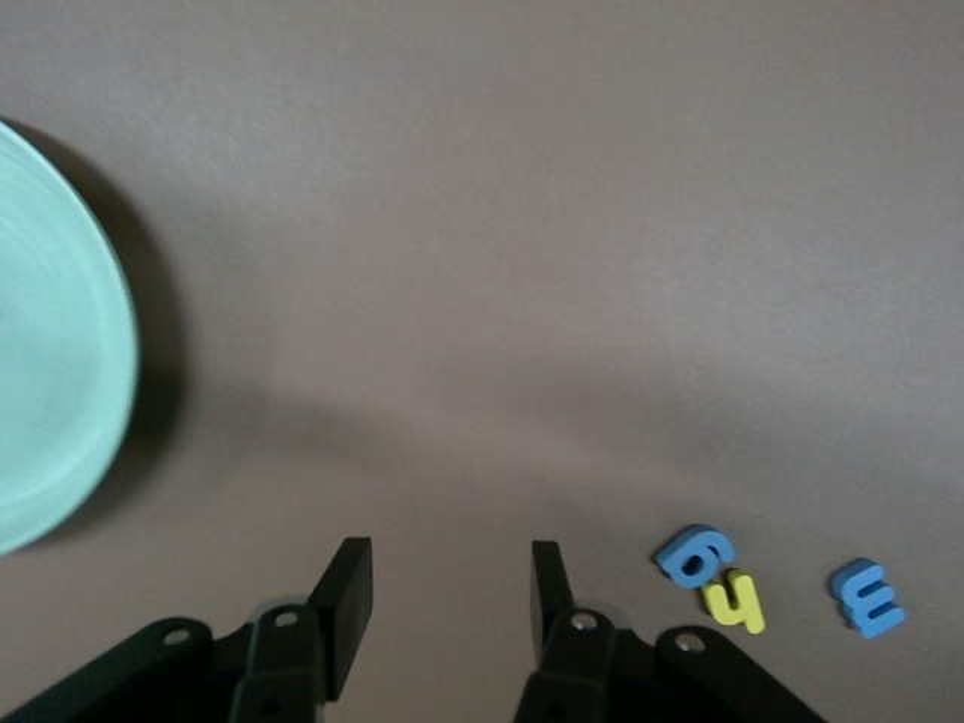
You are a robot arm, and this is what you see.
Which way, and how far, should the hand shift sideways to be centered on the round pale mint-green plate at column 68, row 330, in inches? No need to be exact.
7 in to the left

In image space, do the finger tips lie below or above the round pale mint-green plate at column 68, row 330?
below

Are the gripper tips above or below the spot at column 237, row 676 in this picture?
above

